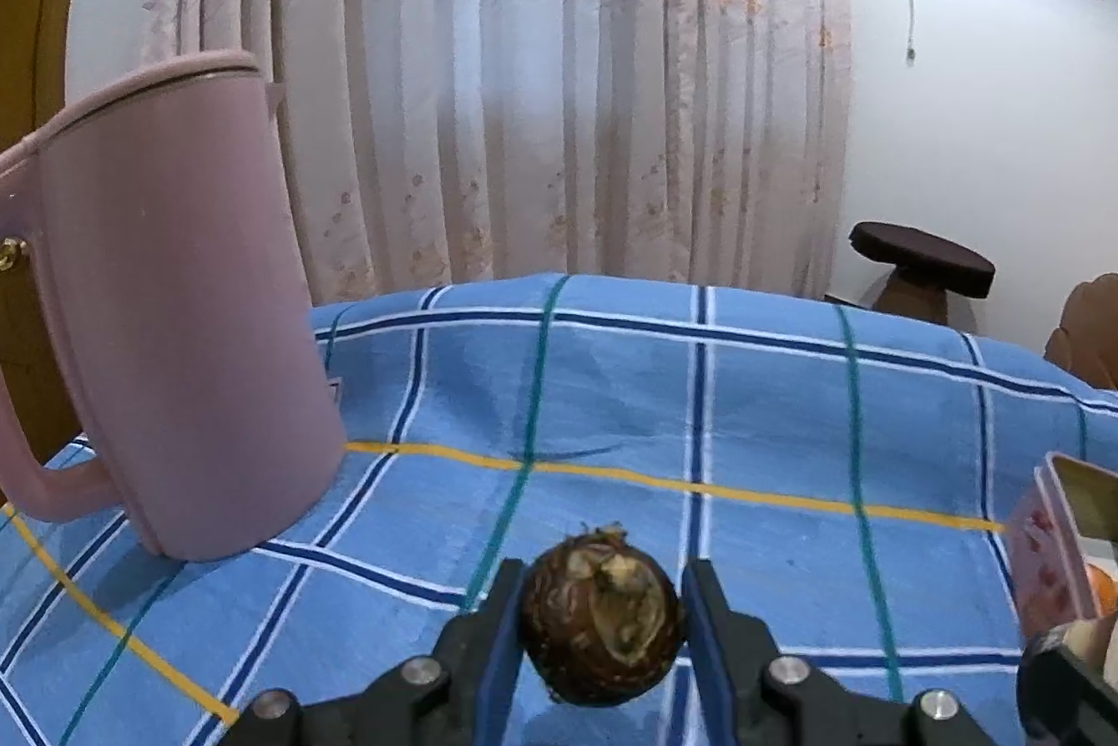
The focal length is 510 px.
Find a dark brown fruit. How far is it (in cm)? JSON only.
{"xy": [603, 614], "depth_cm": 9.7}
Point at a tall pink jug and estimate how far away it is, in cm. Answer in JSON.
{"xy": [227, 422], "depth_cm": 17.1}
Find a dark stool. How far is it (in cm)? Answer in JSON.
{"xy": [933, 267], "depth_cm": 147.1}
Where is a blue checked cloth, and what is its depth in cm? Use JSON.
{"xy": [719, 422], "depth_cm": 23.6}
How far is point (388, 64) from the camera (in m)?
0.620
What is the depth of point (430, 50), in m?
0.643
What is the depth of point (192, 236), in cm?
13.2
